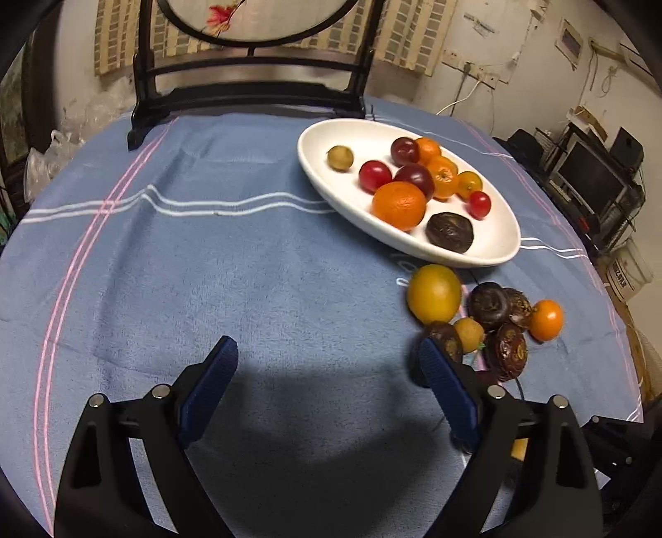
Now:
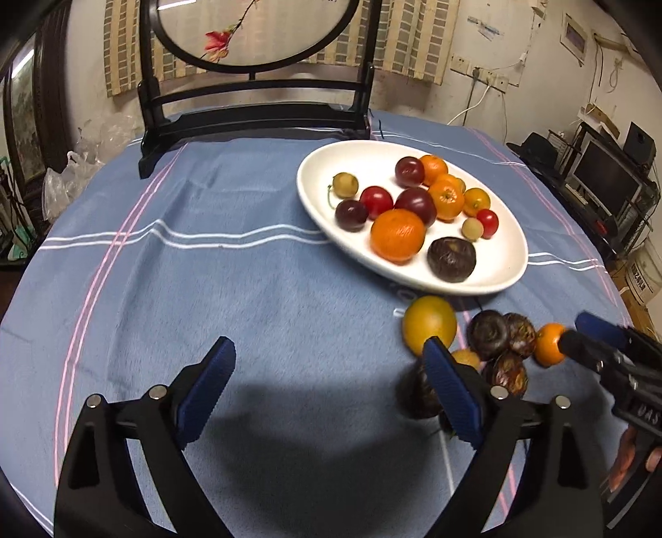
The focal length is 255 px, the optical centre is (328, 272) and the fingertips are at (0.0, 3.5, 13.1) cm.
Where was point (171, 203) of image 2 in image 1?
[162, 172]
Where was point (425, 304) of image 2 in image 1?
[429, 272]
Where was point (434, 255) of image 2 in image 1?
[433, 228]
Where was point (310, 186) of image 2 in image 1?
[311, 155]
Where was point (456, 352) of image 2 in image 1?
[460, 321]
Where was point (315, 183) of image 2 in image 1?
[315, 153]
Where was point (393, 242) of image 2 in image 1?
[397, 211]
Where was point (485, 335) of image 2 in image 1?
[487, 305]
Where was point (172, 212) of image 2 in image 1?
[164, 180]
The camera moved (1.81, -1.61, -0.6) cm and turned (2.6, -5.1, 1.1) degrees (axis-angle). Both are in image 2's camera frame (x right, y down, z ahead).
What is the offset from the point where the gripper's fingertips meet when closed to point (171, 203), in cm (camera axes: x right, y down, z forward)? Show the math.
Match in image 1: (162, 172)
Lens distortion: too large to triangulate
Depth ≈ 22.3 cm
Right of the camera ≈ -16.4 cm
Down from the camera ≈ -7.1 cm
Offset = (right, down, depth) - fingertips = (-16.4, -7.1, 22.3) - (0.0, 3.5, 13.1) = (-16.4, -10.6, 9.2) cm
Between the fingers? no
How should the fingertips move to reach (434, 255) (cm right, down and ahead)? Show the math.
Match in image 1: (433, 228)
Lens distortion: too large to triangulate
Depth ≈ 19.1 cm
Right of the camera ≈ 8.5 cm
Down from the camera ≈ -1.3 cm
Offset = (right, down, depth) - fingertips = (8.5, -1.3, 19.1) - (0.0, 3.5, 13.1) = (8.5, -4.8, 6.0) cm
Between the fingers? no
